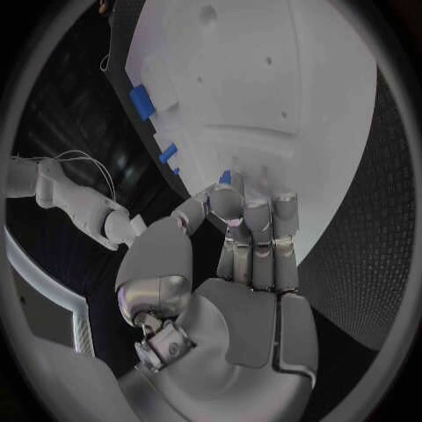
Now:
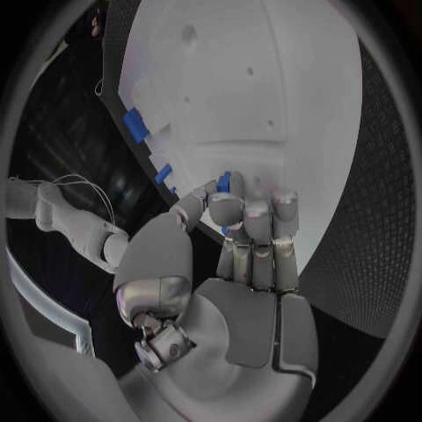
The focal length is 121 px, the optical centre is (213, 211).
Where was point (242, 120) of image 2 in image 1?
[255, 107]
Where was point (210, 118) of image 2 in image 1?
[222, 101]
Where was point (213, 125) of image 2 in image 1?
[224, 108]
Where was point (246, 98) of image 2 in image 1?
[261, 87]
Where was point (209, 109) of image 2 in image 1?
[222, 92]
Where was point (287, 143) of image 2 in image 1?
[297, 137]
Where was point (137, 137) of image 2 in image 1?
[142, 115]
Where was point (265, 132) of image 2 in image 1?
[278, 123]
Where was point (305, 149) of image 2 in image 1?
[315, 145]
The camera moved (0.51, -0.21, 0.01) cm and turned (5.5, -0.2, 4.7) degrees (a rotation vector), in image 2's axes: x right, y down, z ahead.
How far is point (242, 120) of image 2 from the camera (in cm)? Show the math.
Match in image 1: (255, 107)
Lens distortion: too large to triangulate
Depth by eye ≈ 8.2 cm
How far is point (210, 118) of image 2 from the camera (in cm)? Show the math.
Match in image 1: (222, 101)
Lens distortion: too large to triangulate
Depth by eye ≈ 9.9 cm
